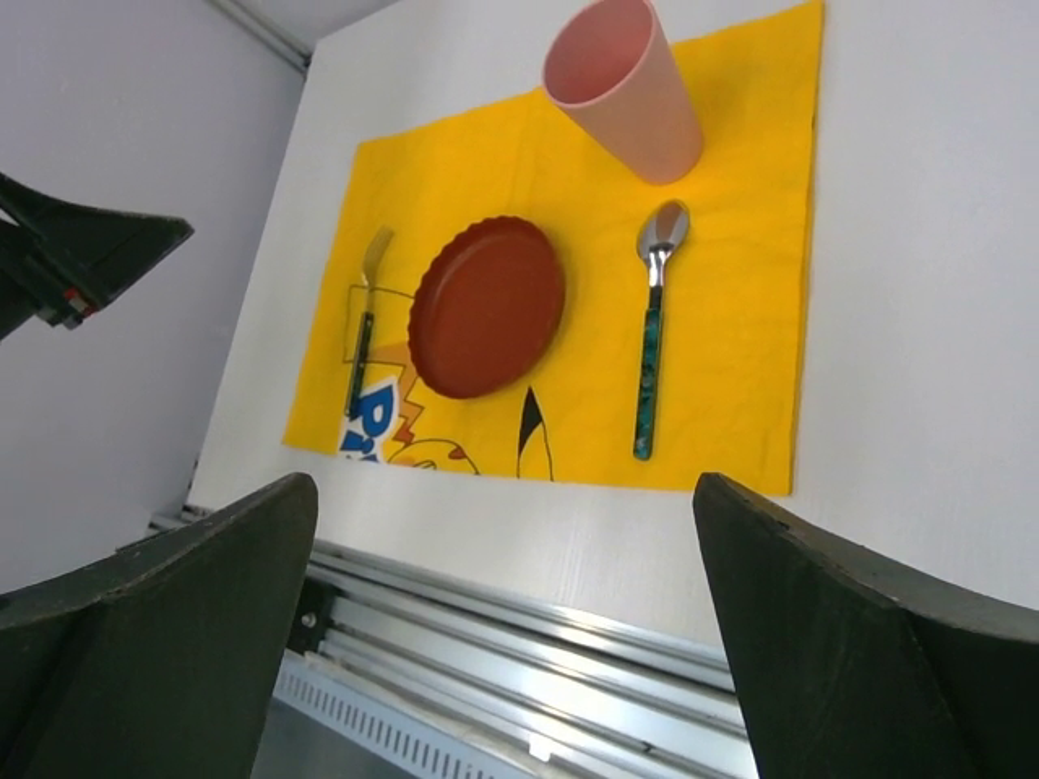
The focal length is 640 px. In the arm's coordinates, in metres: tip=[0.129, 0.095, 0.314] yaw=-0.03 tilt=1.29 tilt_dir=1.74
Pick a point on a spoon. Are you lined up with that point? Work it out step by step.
Spoon: at (666, 228)
Going straight down, the gripper lands at: (796, 572)
Error right in the image: about -0.056 m
Error up in the image: about 0.262 m
Image right, in the arm's axes = (cos(yaw), sin(yaw)) = (cos(-0.03), sin(-0.03)) = (1.000, -0.030)
Image up, in the arm's axes = (-sin(yaw), cos(yaw)) = (0.030, 1.000)
Move = error right * image right + error up * image up = -0.056 * (1.000, -0.030) + 0.262 * (0.030, 1.000) = (-0.048, 0.264) m
Target = tip + move = (0.129, 0.095) + (-0.048, 0.264) = (0.081, 0.359) m
Length of the move = sqrt((-0.048)^2 + 0.264^2) = 0.268 m
Lined up (within 0.02 m)? 0.268 >= 0.02, so no
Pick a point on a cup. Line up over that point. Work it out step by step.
Cup: at (646, 101)
Going straight down, the gripper lands at: (796, 572)
Error right in the image: about -0.029 m
Error up in the image: about 0.300 m
Image right, in the arm's axes = (cos(yaw), sin(yaw)) = (cos(-0.03), sin(-0.03)) = (1.000, -0.030)
Image up, in the arm's axes = (-sin(yaw), cos(yaw)) = (0.030, 1.000)
Move = error right * image right + error up * image up = -0.029 * (1.000, -0.030) + 0.300 * (0.030, 1.000) = (-0.020, 0.301) m
Target = tip + move = (0.129, 0.095) + (-0.020, 0.301) = (0.109, 0.396) m
Length of the move = sqrt((-0.020)^2 + 0.301^2) = 0.302 m
Lined up before the move (within 0.02 m)? 0.302 >= 0.02, so no
